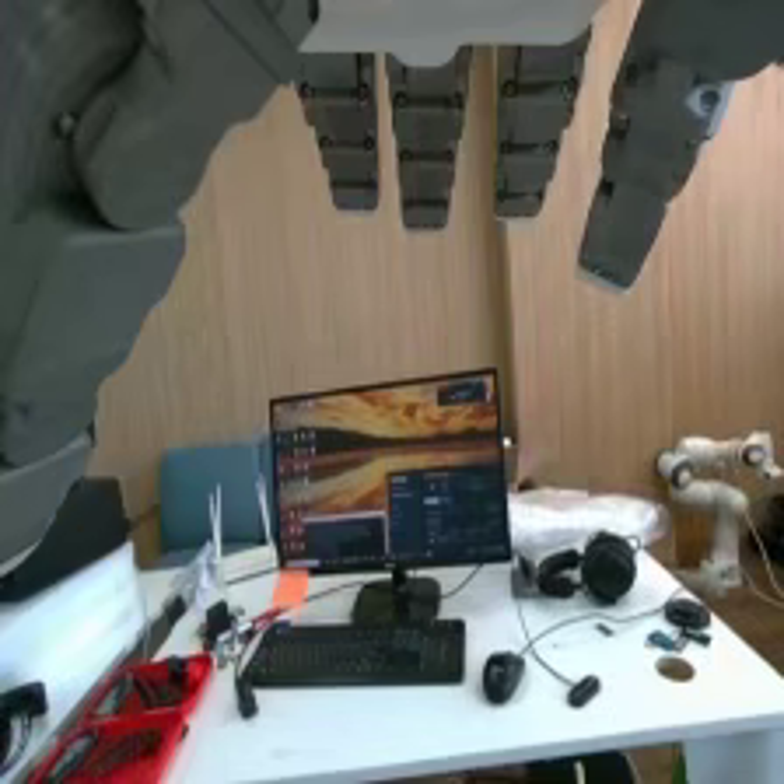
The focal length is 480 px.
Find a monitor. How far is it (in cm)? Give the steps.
Position in the image: (397, 477)
Edge pixels: (274, 498), (501, 481)
Size in the image = sqrt((501 - 274)^2 + (498 - 481)^2) = 228 px
Actual size: about 53.0 cm
Distance = focal length * actual size / size in the image = 480 * 53.0 / 228 = 111.6 cm
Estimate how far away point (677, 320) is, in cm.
253.4
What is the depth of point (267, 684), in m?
0.925
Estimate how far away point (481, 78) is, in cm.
264.0
